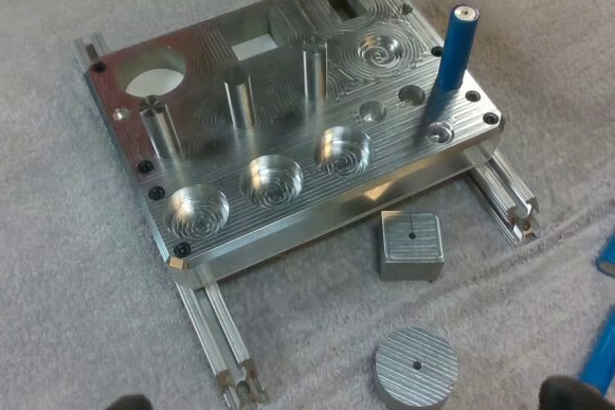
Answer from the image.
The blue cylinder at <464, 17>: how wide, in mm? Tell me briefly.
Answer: About 17 mm.
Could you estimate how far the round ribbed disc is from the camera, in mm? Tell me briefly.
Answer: The camera is 386 mm from the round ribbed disc.
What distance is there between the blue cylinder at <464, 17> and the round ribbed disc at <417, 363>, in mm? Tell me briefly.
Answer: I'd say 213 mm.
